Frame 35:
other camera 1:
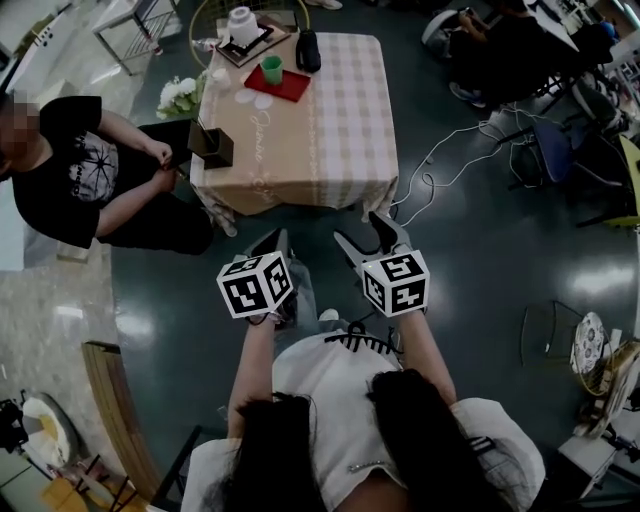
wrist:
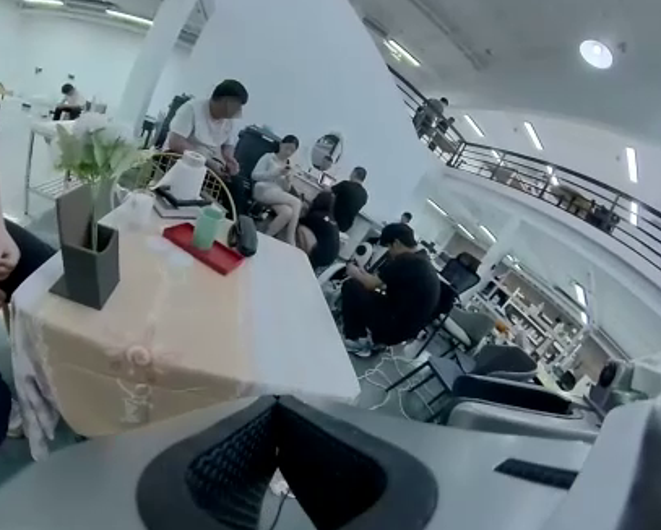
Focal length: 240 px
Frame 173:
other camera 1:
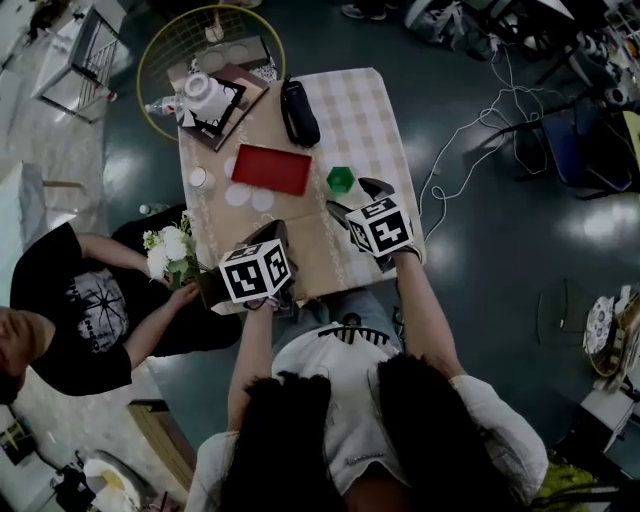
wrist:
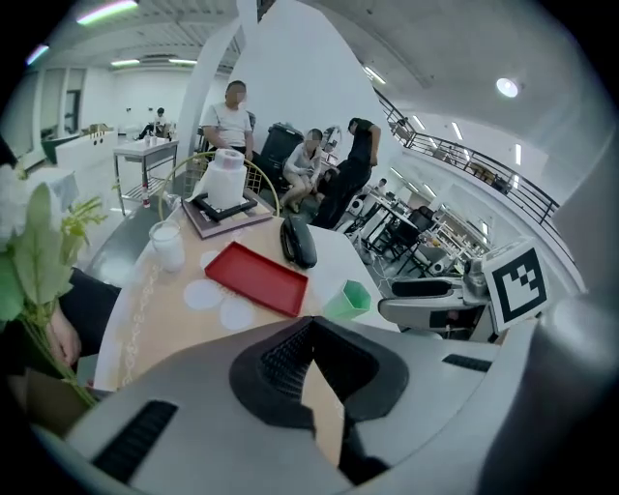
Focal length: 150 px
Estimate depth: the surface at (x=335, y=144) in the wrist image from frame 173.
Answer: 2.82 metres
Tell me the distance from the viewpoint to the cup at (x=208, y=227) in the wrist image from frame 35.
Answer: 0.52 metres
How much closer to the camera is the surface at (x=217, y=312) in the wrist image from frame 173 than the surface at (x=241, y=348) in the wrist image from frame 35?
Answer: 0.17 metres
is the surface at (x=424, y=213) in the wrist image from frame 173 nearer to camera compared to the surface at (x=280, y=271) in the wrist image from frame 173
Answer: no
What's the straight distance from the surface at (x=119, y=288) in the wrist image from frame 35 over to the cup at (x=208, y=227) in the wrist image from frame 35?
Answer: 0.26 metres
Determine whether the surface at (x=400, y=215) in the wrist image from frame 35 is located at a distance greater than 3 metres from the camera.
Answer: yes
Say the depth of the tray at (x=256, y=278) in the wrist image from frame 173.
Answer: 0.29 metres
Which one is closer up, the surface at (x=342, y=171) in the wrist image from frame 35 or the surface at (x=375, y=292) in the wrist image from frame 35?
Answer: the surface at (x=375, y=292) in the wrist image from frame 35
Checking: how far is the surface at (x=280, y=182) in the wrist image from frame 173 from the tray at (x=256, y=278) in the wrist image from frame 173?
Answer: 2.42 metres
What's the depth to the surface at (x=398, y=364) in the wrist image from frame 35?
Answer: 2.06 metres
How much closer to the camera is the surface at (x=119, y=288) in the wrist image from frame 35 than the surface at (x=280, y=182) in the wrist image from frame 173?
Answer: 2.06 metres
